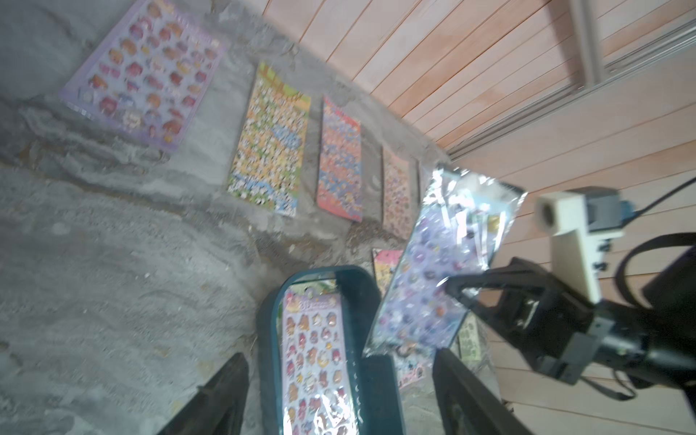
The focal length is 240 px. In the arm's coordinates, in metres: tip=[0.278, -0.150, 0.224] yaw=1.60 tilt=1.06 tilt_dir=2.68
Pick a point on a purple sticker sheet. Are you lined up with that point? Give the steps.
Purple sticker sheet: pixel (139, 86)
Where the gripper would land if it went straight down: (205, 346)
Offset right in the image ≈ -0.118 m
Offset up in the image ≈ 0.243 m
Image right, in the arm's axes = (cos(yaw), sin(yaw)) = (cos(1.60), sin(1.60)) = (-0.029, 1.000)
Image up, in the arm's axes = (-sin(yaw), cos(yaw)) = (-1.000, -0.029)
Move = offset right × image right + offset up × image up = -0.118 × (-0.029, 1.000) + 0.243 × (-1.000, -0.029) = (-0.240, -0.125) m
New position = tip + move = (0.278, -0.150) + (-0.240, -0.125) = (0.038, -0.275) m
Length of the move = √((-0.240)² + (-0.125)²) = 0.271 m
Lined up (within 0.02 m)? 0.271 ≥ 0.02, so no
